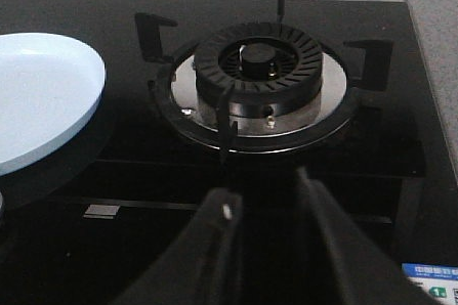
If I add a logo on one half, which half keeps it off the part of the plate at 4,98, left or right? -> right
If the plate at 4,98 were slid straight up to the top edge of the photo, would it still be in the right half? -> no
Facing the lens head-on, would the sticker at 445,292 be off to your left or right? -> left
